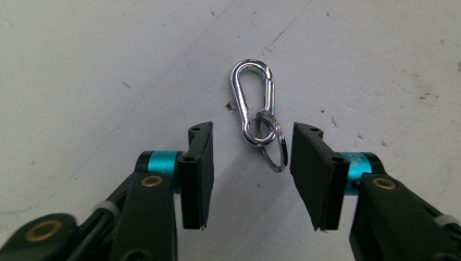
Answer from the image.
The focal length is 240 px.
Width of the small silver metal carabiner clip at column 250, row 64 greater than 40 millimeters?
no
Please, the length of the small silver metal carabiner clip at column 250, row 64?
roughly 60 millimeters
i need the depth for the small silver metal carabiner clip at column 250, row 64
roughly 131 millimeters
